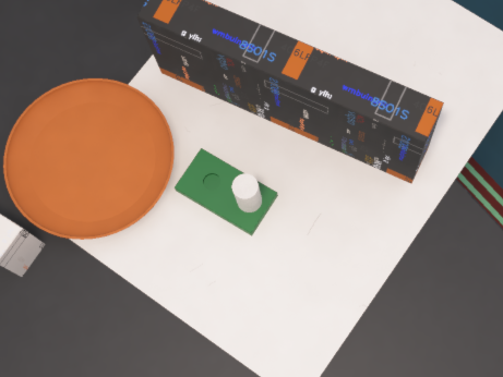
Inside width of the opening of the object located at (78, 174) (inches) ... 5.7
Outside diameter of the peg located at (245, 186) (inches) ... 0.8
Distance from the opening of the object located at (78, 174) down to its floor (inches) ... 0.4
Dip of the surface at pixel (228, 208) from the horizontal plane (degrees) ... 0
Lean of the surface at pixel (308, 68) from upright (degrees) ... 90
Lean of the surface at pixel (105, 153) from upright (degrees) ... 90
